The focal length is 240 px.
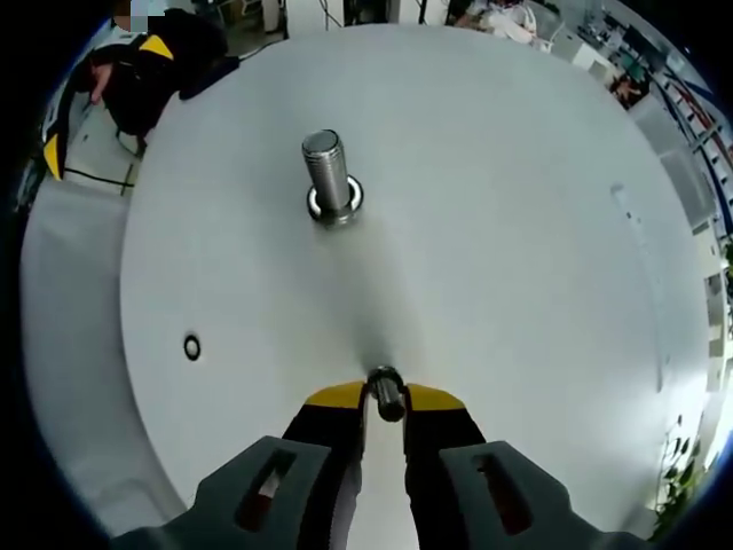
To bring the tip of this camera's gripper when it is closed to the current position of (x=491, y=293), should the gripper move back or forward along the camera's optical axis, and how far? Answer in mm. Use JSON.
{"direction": "forward", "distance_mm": 19}

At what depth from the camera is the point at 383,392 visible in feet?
0.366

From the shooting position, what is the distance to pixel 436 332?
0.139 meters

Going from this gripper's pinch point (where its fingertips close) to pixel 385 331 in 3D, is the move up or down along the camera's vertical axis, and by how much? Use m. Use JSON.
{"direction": "up", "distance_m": 0.032}

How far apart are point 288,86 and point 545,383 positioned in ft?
1.210

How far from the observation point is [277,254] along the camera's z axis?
0.149m

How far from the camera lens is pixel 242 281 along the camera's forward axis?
14.4 cm

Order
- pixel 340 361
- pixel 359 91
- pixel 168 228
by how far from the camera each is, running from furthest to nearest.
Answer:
1. pixel 359 91
2. pixel 168 228
3. pixel 340 361

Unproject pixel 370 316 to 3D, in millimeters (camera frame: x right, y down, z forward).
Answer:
(-2, 21, 141)

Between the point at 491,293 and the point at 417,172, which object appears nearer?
the point at 491,293

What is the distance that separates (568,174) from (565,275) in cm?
12.0

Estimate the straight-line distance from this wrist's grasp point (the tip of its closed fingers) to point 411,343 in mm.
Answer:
33

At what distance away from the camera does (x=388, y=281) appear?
0.477ft

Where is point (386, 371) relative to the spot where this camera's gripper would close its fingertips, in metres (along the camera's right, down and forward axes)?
(0.003, -0.011, 0.004)

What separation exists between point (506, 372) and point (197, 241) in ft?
0.791

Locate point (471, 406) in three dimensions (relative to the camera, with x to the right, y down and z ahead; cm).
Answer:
(6.0, 7.8, 12.8)

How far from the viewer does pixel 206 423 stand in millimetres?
120

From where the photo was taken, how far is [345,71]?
202 millimetres

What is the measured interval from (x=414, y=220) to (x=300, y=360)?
0.113m

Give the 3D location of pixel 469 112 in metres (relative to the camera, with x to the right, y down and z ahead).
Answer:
(0.093, -0.165, 0.186)

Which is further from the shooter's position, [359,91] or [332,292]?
[359,91]

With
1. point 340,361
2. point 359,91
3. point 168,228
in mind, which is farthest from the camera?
point 359,91

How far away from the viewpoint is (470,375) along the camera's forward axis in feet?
0.435

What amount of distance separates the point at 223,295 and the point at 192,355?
5.2cm

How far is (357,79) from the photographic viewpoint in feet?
0.645

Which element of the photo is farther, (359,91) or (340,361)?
(359,91)

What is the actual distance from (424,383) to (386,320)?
0.044 metres
